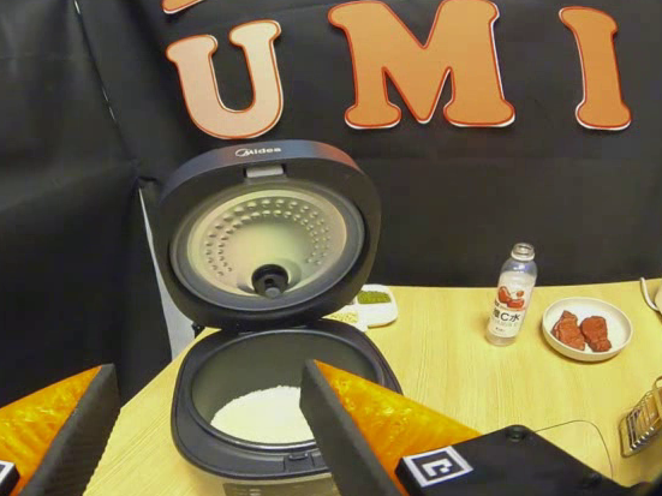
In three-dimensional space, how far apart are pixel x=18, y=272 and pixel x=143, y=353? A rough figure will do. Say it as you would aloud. sixty-seven centimetres
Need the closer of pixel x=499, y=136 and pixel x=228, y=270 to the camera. pixel x=228, y=270
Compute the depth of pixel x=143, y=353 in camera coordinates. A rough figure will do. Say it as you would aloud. one hundred nineteen centimetres
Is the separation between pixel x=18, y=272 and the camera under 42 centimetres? no
